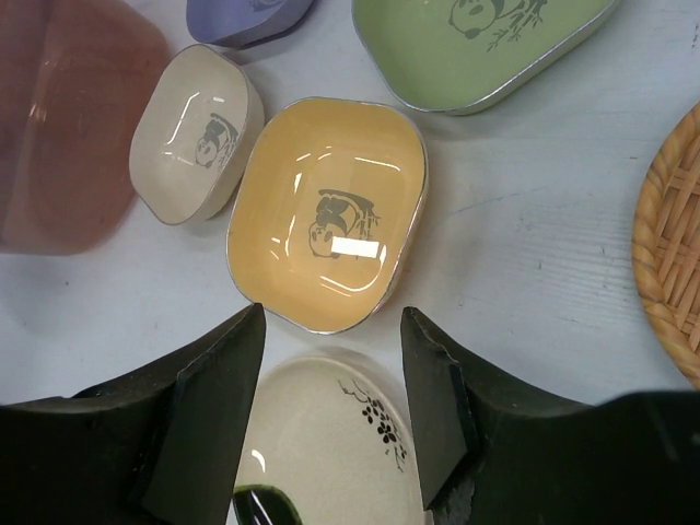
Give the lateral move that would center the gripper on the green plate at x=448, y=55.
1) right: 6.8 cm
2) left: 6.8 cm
1
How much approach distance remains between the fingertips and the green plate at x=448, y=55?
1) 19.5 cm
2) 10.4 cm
1
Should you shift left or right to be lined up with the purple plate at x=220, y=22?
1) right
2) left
2
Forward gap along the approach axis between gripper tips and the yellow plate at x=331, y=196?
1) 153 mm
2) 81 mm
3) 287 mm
1
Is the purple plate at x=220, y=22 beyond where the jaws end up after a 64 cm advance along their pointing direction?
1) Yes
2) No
2
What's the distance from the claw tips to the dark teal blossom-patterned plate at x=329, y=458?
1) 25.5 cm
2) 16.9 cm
2
